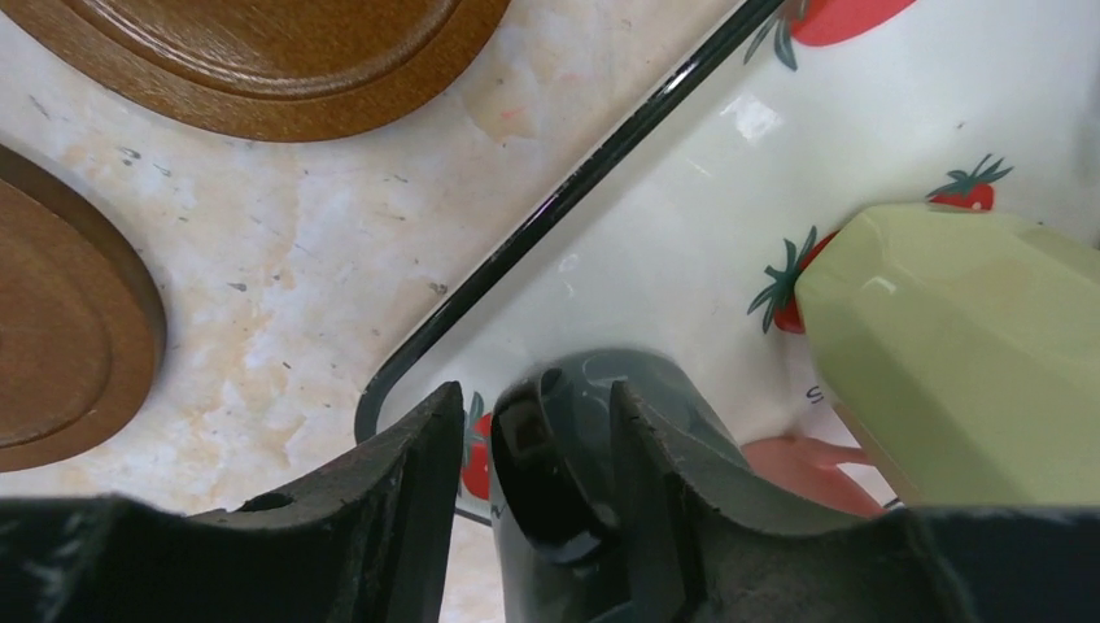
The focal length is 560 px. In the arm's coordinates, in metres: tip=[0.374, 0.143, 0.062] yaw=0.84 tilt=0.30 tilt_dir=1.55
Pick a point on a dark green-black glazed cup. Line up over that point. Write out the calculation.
Dark green-black glazed cup: pixel (557, 479)
Going straight down, the gripper lands at: (509, 303)
Offset right in the picture ≈ 0.002 m
Offset up in the picture ≈ -0.016 m
Picture right, in the arm's axes = (cos(yaw), sin(yaw)) = (cos(0.84), sin(0.84)) = (0.667, 0.745)
Picture up, in the arm's axes = (-sin(yaw), cos(yaw)) = (-0.745, 0.667)
Move = offset right * picture right + offset up * picture up = 0.002 * (0.667, 0.745) + (-0.016) * (-0.745, 0.667) = (0.013, -0.009) m
Goal = tip + move = (0.374, 0.143) + (0.013, -0.009) = (0.387, 0.134) m
Length of the move = sqrt(0.013^2 + (-0.009)^2) = 0.016 m
Already lined up (within 0.02 m)? 0.016 < 0.02, so yes
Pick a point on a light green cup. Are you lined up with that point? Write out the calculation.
Light green cup: pixel (959, 351)
Going straight down, the gripper lands at: (509, 303)
Offset right in the picture ≈ 0.098 m
Offset up in the picture ≈ 0.021 m (measured in the arm's xy plane; from this camera angle, the point appears below the landing spot)
Picture right, in the arm's axes = (cos(yaw), sin(yaw)) = (cos(0.84), sin(0.84)) = (0.667, 0.745)
Picture up, in the arm's axes = (-sin(yaw), cos(yaw)) = (-0.745, 0.667)
Move = offset right * picture right + offset up * picture up = 0.098 * (0.667, 0.745) + 0.021 * (-0.745, 0.667) = (0.050, 0.087) m
Goal = tip + move = (0.374, 0.143) + (0.050, 0.087) = (0.424, 0.230) m
Length of the move = sqrt(0.050^2 + 0.087^2) = 0.100 m
Lined up (within 0.02 m)? 0.100 >= 0.02, so no
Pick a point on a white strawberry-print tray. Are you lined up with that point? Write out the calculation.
White strawberry-print tray: pixel (557, 208)
Going straight down, the gripper lands at: (509, 303)
Offset right in the picture ≈ 0.012 m
Offset up in the picture ≈ 0.039 m
Picture right, in the arm's axes = (cos(yaw), sin(yaw)) = (cos(0.84), sin(0.84)) = (0.667, 0.745)
Picture up, in the arm's axes = (-sin(yaw), cos(yaw)) = (-0.745, 0.667)
Move = offset right * picture right + offset up * picture up = 0.012 * (0.667, 0.745) + 0.039 * (-0.745, 0.667) = (-0.021, 0.035) m
Goal = tip + move = (0.374, 0.143) + (-0.021, 0.035) = (0.353, 0.178) m
Length of the move = sqrt((-0.021)^2 + 0.035^2) = 0.041 m
Lined up (within 0.02 m)? 0.041 >= 0.02, so no
